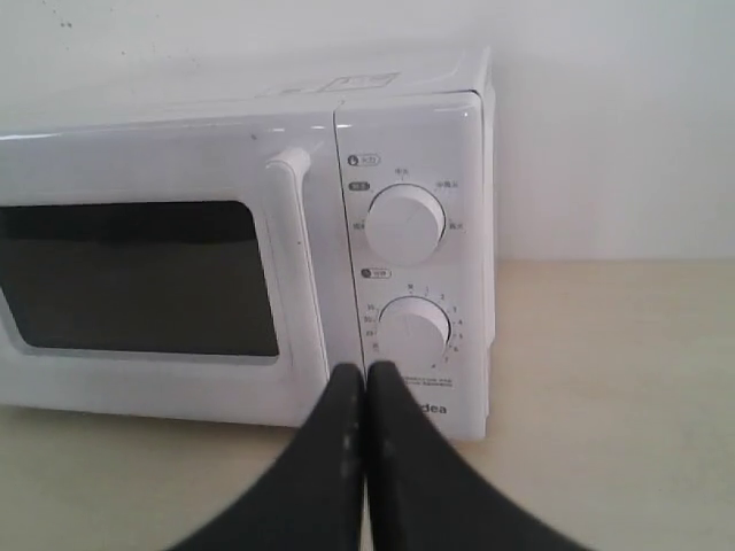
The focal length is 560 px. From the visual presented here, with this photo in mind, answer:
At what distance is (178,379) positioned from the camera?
43.5 centimetres

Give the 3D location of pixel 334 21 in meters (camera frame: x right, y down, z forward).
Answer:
(-0.034, -0.251, 0.622)

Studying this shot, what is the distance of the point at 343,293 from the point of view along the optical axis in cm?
37.5

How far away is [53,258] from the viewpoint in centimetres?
42.0

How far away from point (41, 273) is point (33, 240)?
2.9cm

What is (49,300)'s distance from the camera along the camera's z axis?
0.440 meters

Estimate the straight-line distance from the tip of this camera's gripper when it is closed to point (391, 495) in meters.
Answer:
0.046

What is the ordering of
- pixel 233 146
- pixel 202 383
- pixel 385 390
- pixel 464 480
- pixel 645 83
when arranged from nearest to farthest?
1. pixel 464 480
2. pixel 385 390
3. pixel 233 146
4. pixel 202 383
5. pixel 645 83

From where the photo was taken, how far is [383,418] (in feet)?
0.303

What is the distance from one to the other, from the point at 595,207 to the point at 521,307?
15.8cm

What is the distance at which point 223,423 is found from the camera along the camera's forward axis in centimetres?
48.0

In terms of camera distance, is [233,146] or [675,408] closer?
[233,146]

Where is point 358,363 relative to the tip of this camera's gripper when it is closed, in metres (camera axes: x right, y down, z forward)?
(-0.004, 0.047, 0.277)

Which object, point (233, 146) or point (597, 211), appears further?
point (597, 211)

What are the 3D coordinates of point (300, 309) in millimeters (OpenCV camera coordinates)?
(-41, 37, 354)

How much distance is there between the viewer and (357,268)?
0.363m

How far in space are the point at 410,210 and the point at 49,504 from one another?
1.116ft

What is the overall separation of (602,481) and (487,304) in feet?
0.464

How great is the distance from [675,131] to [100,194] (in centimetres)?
56.0

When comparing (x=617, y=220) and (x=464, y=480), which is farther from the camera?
(x=617, y=220)

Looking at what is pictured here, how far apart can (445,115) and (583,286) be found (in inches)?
15.74

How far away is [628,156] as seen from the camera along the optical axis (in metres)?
0.628

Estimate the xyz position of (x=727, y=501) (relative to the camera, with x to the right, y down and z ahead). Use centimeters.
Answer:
(22.8, 15.8, 35.8)

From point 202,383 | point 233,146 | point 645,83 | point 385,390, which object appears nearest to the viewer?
point 385,390

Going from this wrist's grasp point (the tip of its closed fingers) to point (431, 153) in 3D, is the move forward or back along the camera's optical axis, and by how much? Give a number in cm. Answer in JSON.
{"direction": "forward", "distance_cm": 19.9}

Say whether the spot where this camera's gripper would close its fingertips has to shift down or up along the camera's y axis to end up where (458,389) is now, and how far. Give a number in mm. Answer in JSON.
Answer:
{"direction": "down", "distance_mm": 63}

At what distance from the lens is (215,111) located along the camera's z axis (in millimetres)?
360
